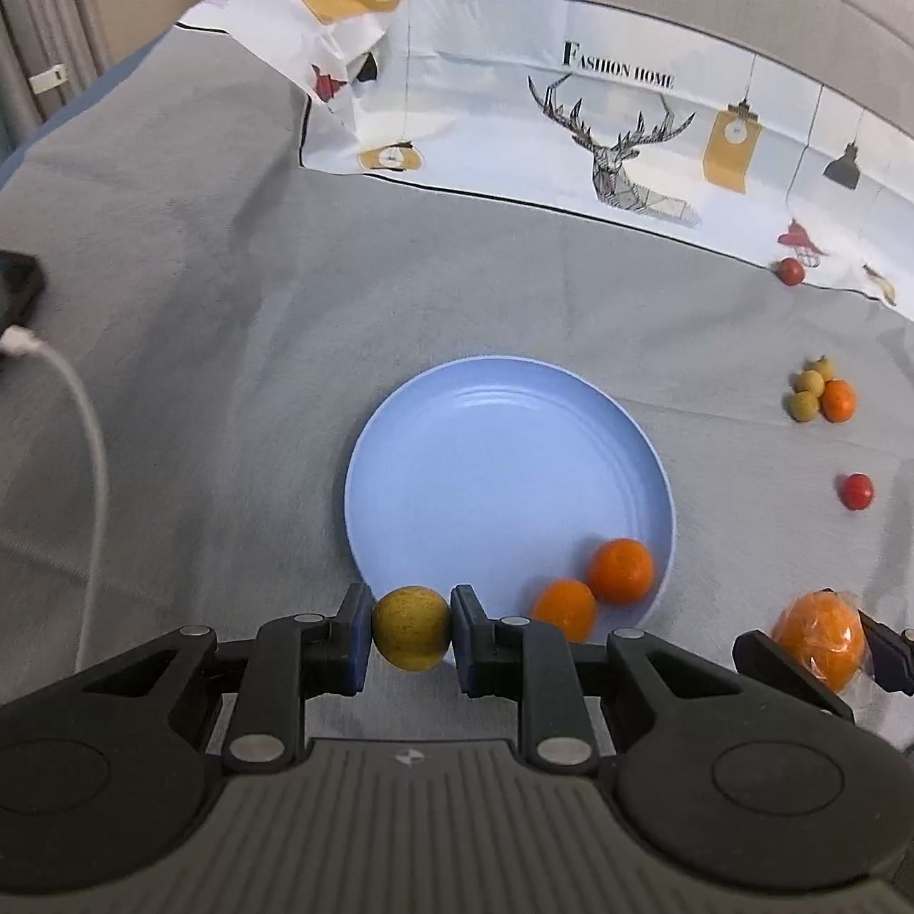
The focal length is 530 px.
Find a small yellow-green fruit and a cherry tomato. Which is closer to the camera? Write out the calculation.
Small yellow-green fruit: pixel (411, 623), depth ≈ 13.5 cm
Cherry tomato: pixel (856, 490), depth ≈ 31.3 cm
Depths: 13.5 < 31.3
Closer to the camera: small yellow-green fruit
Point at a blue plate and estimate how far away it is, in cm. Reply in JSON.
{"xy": [493, 471], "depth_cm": 31.3}
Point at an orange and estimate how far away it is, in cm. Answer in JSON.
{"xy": [567, 604], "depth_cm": 25.8}
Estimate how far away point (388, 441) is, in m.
0.306
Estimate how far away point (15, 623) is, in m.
0.153
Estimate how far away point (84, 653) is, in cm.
17.9
